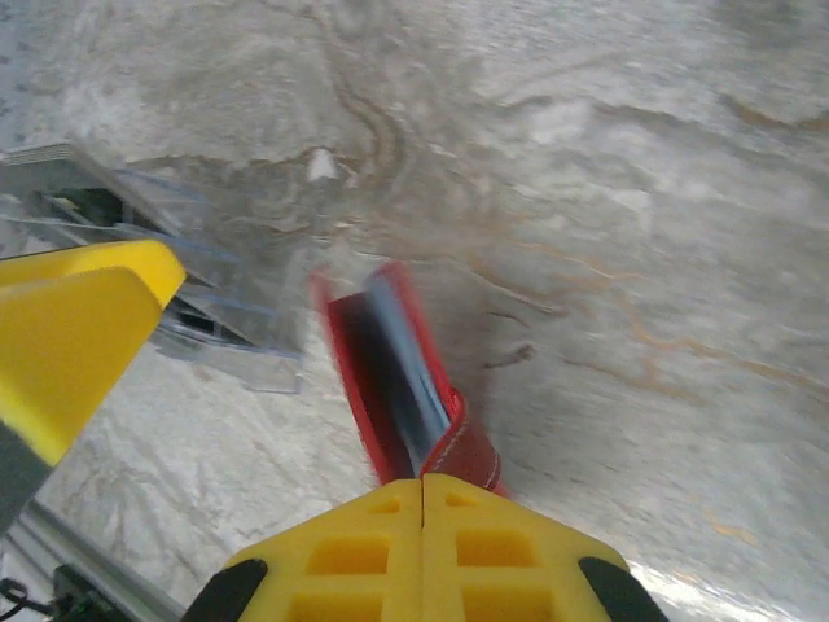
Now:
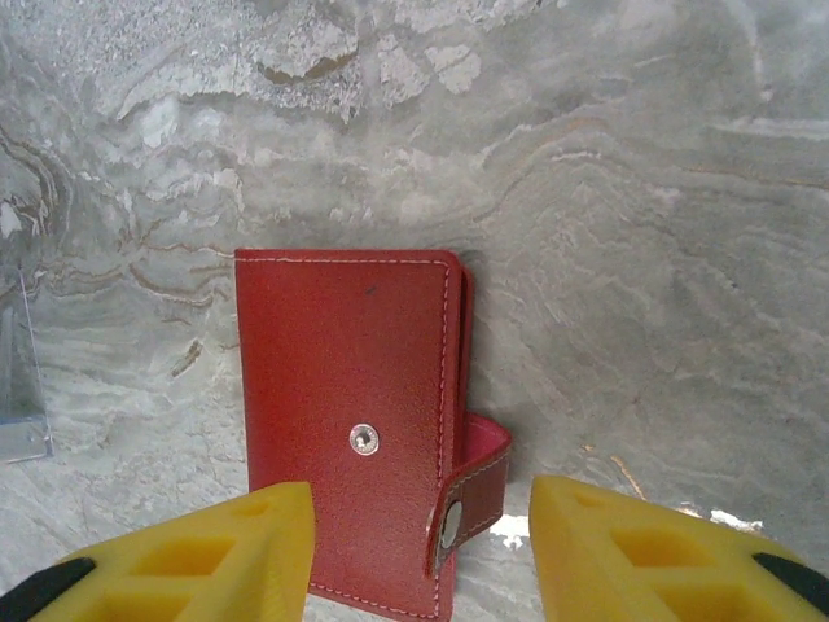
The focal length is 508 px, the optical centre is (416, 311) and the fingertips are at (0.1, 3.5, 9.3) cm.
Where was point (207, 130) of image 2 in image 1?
[625, 145]
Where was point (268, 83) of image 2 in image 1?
[732, 119]
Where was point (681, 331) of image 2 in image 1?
out of view
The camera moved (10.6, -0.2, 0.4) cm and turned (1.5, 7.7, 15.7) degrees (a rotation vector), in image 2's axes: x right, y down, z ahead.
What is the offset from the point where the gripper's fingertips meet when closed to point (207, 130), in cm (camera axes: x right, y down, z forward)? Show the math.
Same point in image 1: (625, 145)
Lens distortion: small
Corrected for the turn = (625, 145) rotated by (-1.5, -7.7, -15.7) degrees = (501, 127)
Parallax in x = 501 - 207 = 294 px
Pixels from centre = 501 - 416 = 85 px
Depth = (focal length · move right - pixels from centre · move ahead) / parallax = (508 · 10.6 - 85 · 0.4) / 294 = (5384.8 - 34) / 294 = 5350.8 / 294 = 18.2 cm
Right of the camera = (x - centre x) · depth / focal length = (207 - 416) · 18.2 / 508 = -7.5 cm
Down from the camera = (y - centre y) · depth / focal length = (130 - 311) · 18.2 / 508 = -6.5 cm
From the fingertips = (right, down, depth) - fingertips = (-7.5, -6.5, 18.2) - (0.1, 3.5, 9.3) = (-7.6, -10.0, 8.9) cm
Is that point where the fingertips would close? no
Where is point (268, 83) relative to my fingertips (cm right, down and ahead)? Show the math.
Same point in image 1: (732, 119)
Lens distortion: small
Corrected for the turn = (732, 119) rotated by (-1.5, -7.7, -15.7) degrees = (587, 82)
Parallax in x = 587 - 268 = 319 px
Pixels from centre = 587 - 416 = 171 px
Depth = (focal length · move right - pixels from centre · move ahead) / parallax = (508 · 10.6 - 171 · 0.4) / 319 = (5384.8 - 68.4) / 319 = 5316.4 / 319 = 16.7 cm
Right of the camera = (x - centre x) · depth / focal length = (268 - 416) · 16.7 / 508 = -4.9 cm
Down from the camera = (y - centre y) · depth / focal length = (83 - 311) · 16.7 / 508 = -7.5 cm
From the fingertips = (right, down, depth) - fingertips = (-4.9, -7.5, 16.7) - (0.1, 3.5, 9.3) = (-5.0, -11.0, 7.4) cm
Is that point where the fingertips would close? no
